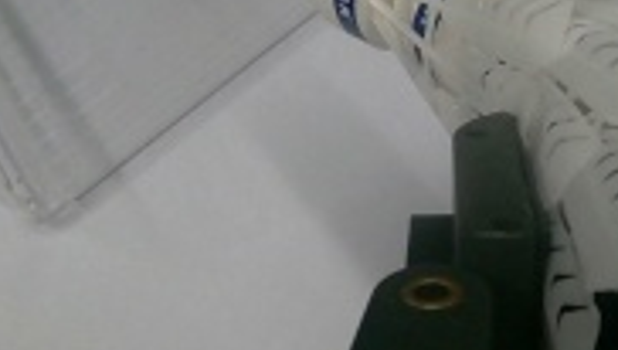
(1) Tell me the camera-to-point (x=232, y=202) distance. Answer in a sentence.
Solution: The z-distance from the camera to point (x=232, y=202) is 216 mm.
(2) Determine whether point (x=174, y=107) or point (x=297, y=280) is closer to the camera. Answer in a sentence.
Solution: When point (x=174, y=107) and point (x=297, y=280) are compared by distance to the camera, the closer is point (x=297, y=280).
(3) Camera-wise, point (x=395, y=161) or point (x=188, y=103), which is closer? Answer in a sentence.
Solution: Between point (x=395, y=161) and point (x=188, y=103), the one more in the foreground is point (x=395, y=161).
